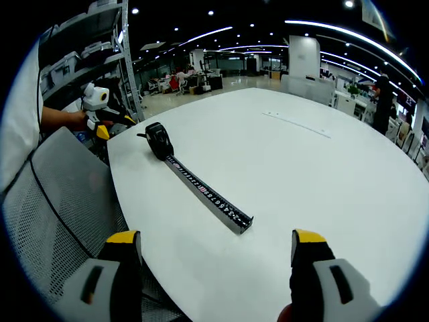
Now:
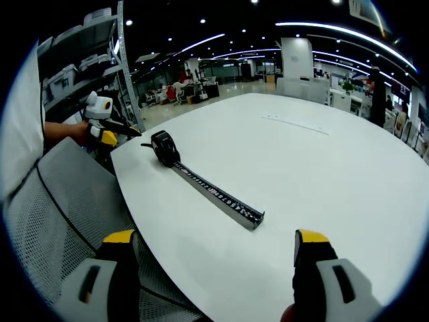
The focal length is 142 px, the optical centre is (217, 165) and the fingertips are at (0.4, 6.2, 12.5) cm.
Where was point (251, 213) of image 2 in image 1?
[240, 216]
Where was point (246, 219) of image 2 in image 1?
[233, 223]
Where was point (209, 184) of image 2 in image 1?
[199, 182]
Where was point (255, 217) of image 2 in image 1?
[243, 220]
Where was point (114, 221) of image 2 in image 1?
[104, 214]
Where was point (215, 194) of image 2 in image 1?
[204, 192]
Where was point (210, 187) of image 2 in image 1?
[201, 185]
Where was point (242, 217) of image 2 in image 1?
[230, 219]
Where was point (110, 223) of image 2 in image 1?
[100, 216]
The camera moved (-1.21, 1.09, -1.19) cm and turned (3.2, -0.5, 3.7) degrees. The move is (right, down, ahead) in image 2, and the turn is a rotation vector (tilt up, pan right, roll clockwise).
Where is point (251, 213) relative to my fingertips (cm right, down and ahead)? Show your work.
In image 1: (240, 216)
Lens distortion: small
Without the rotation = (240, 216) rotated by (-3.2, 0.5, -3.7) degrees = (245, 224)
Parallax in y = 224 - 213 = 11 px
Pixels from centre = 224 - 165 = 59 px
Depth = (focal length * move down - pixels from centre * move ahead) / parallax = (142 * 1.09 - 59 * (-1.19)) / 11 = (154.78 - (-70.21)) / 11 = 224.99 / 11 = 20.5 cm
Right of the camera: about 5.3 cm
Down from the camera: about 7.3 cm
From the fingertips = (right, down, depth) - fingertips = (5.3, 7.3, 20.5) - (0.4, 6.2, 12.5) = (4.9, 1.1, 8.0) cm
Between the fingers? no
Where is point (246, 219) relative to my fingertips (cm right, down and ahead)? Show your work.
In image 1: (233, 223)
Lens distortion: small
Without the rotation = (233, 223) rotated by (-3.2, 0.5, -3.7) degrees = (239, 231)
Parallax in y = 231 - 219 = 12 px
Pixels from centre = 231 - 165 = 66 px
Depth = (focal length * move down - pixels from centre * move ahead) / parallax = (142 * 1.09 - 66 * (-1.19)) / 12 = (154.78 - (-78.54)) / 12 = 233.32 / 12 = 19.4 cm
Right of the camera: about 4.3 cm
Down from the camera: about 7.9 cm
From the fingertips = (right, down, depth) - fingertips = (4.3, 7.9, 19.4) - (0.4, 6.2, 12.5) = (3.9, 1.7, 6.9) cm
Between the fingers? no
